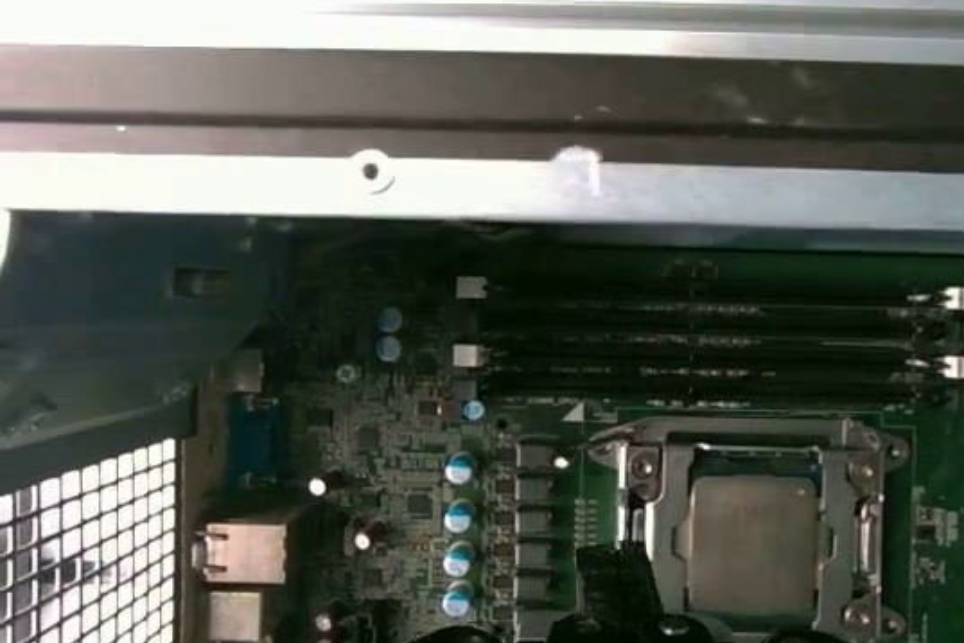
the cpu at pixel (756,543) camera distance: 22.0 centimetres
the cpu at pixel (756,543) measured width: 4.0 centimetres
